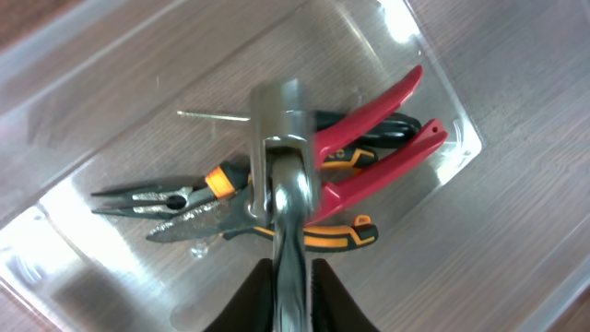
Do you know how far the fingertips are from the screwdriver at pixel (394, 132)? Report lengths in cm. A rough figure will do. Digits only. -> 11
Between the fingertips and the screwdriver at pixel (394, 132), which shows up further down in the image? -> the fingertips
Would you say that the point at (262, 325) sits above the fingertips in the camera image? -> no
